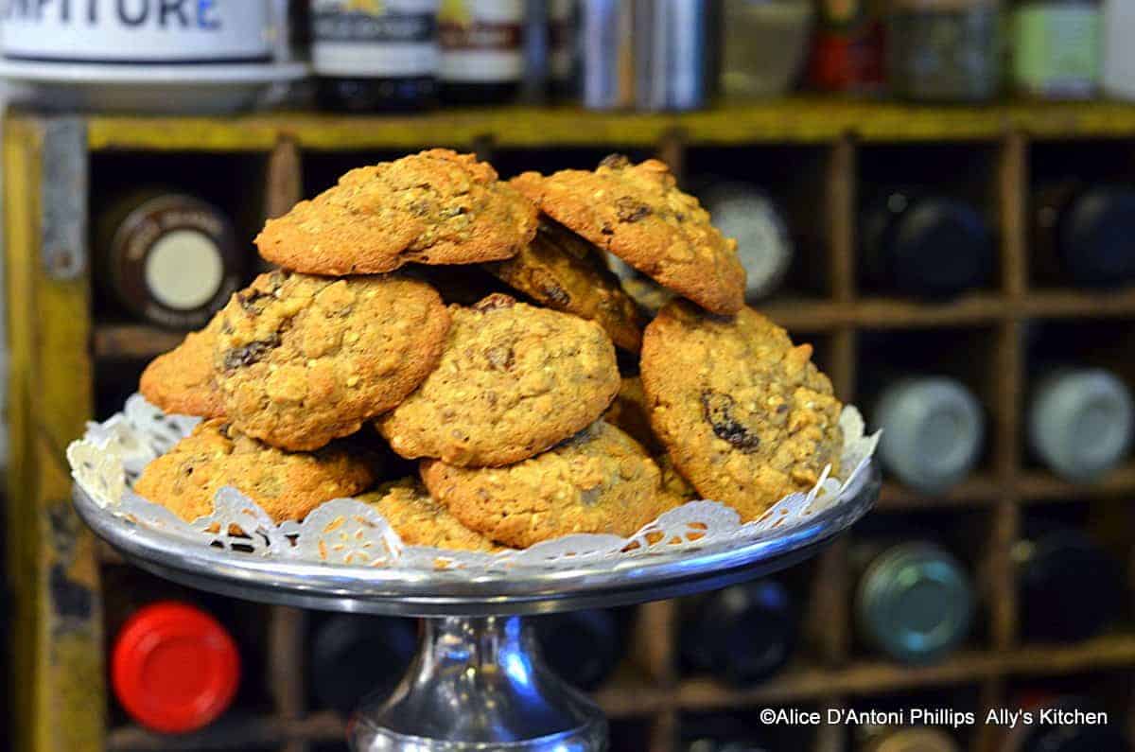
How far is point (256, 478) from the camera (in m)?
0.663
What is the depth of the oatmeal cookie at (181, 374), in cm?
74.9
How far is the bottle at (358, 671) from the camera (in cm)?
124.4
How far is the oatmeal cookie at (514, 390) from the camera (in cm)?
64.6
